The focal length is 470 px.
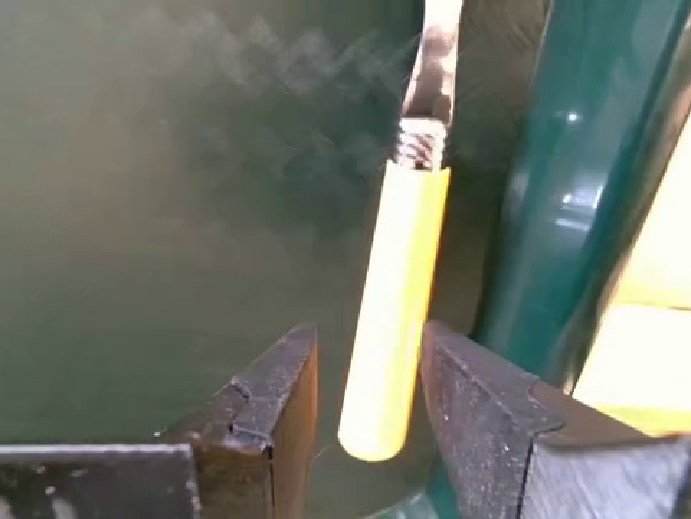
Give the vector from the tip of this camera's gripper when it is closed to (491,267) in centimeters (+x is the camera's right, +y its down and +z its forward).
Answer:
(3.0, -1.7, 0.8)

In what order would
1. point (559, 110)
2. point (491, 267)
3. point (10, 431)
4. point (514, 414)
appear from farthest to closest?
point (10, 431) → point (491, 267) → point (559, 110) → point (514, 414)

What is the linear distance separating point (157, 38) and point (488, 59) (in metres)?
0.07

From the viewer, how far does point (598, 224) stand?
0.322ft

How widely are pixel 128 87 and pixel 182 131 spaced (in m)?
0.01

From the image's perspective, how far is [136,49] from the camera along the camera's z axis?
10.1 centimetres

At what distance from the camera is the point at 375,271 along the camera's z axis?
4.56 inches

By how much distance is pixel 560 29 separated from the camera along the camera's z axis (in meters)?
0.09

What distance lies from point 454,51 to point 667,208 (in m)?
0.07

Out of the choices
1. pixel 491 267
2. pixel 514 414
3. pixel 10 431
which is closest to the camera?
pixel 514 414

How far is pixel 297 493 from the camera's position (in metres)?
0.08

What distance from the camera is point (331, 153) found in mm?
111

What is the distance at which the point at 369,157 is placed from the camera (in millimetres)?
111

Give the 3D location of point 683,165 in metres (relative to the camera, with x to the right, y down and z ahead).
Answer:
(0.079, -0.022, 0.111)

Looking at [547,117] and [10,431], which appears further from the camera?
[10,431]

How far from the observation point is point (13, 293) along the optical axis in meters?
0.13

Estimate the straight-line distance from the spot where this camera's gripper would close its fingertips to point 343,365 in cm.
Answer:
3.7

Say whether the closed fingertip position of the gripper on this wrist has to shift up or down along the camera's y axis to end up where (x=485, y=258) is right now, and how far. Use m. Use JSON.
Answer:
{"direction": "up", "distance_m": 0.019}

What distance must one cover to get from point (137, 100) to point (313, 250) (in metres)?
0.06

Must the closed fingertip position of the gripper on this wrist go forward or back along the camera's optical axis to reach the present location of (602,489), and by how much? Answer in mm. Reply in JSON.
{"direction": "back", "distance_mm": 61}

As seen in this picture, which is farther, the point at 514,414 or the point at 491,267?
the point at 491,267

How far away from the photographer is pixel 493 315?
0.12 m

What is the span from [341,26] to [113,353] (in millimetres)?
116

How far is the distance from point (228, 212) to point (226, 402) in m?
0.06

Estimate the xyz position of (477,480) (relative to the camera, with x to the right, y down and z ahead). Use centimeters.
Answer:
(2.1, 3.6, 7.6)

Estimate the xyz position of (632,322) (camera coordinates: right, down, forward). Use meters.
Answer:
(0.081, 0.018, 0.134)

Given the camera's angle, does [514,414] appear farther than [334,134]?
No
